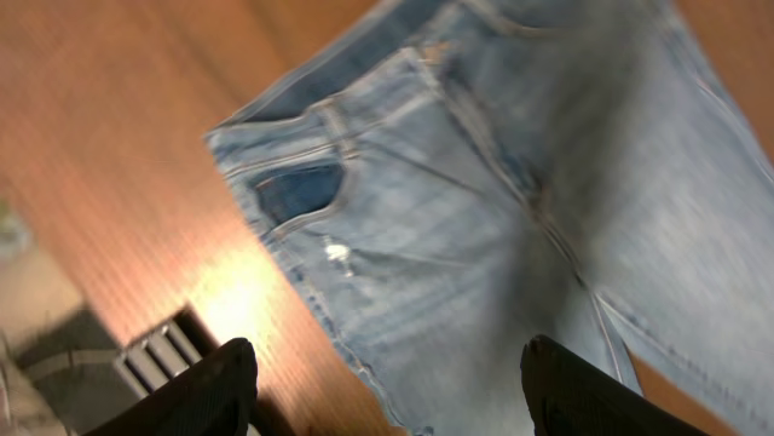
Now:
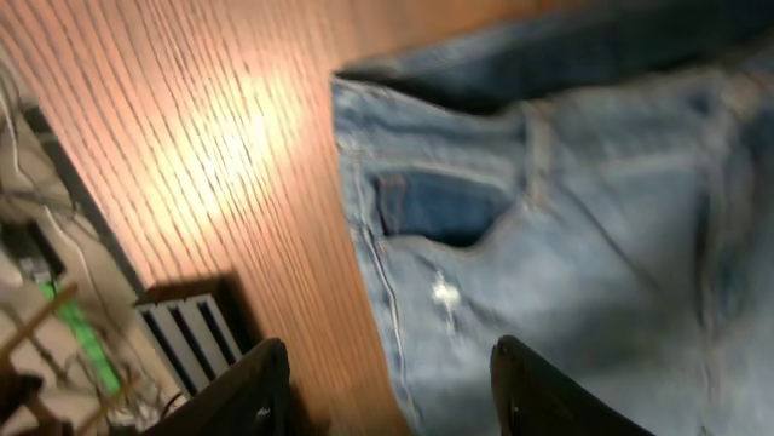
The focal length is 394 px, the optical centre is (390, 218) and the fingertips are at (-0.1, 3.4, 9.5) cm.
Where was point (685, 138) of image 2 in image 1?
[416, 87]
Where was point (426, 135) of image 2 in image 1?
[269, 142]
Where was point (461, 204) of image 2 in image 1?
[316, 184]
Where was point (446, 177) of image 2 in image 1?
[293, 164]
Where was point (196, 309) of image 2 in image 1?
[163, 338]
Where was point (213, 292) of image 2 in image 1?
[173, 319]
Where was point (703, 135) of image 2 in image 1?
[423, 81]
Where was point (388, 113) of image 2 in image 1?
[242, 139]
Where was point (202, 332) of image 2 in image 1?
[172, 357]
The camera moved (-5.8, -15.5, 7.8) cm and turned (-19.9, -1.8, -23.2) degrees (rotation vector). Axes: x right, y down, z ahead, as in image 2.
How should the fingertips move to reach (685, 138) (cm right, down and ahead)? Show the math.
In image 1: (416, 87)
Lens distortion: small
Corrected for the turn = (416, 87) rotated by (19.9, 1.8, 23.2) degrees = (526, -59)
Parallax in y = -59 - 138 = -197 px
Pixels from centre = -59 - 218 = -277 px
Depth = (focal length * move down - pixels from centre * move ahead) / parallax = (394 * (-15.5) - (-277) * 7.8) / (-197) = (-6107 - (-2160.6)) / (-197) = -3946.4 / (-197) = 20.0 cm
Right of the camera ≈ 15.1 cm
Down from the camera ≈ -4.1 cm
Offset = (right, down, depth) - fingertips = (15.1, -4.1, 20.0) - (-0.1, 3.4, 9.5) = (15.2, -7.5, 10.5) cm
Between the fingers? no
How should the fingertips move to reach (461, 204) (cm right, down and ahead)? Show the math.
In image 1: (316, 184)
Lens distortion: small
Corrected for the turn = (316, 184) rotated by (19.9, 1.8, 23.2) degrees = (372, 12)
Parallax in y = 12 - 204 = -192 px
Pixels from centre = 12 - 218 = -206 px
Depth = (focal length * move down - pixels from centre * move ahead) / parallax = (394 * (-15.5) - (-206) * 7.8) / (-192) = (-6107 - (-1606.8)) / (-192) = -4500.2 / (-192) = 23.4 cm
Right of the camera = (x - centre x) * depth / focal length = (461 - 390) * 23.4 / 394 = 4.2 cm
Down from the camera = (y - centre y) * depth / focal length = (204 - 218) * 23.4 / 394 = -0.8 cm
Offset = (right, down, depth) - fingertips = (4.2, -0.8, 23.4) - (-0.1, 3.4, 9.5) = (4.3, -4.2, 13.9) cm
Between the fingers? no
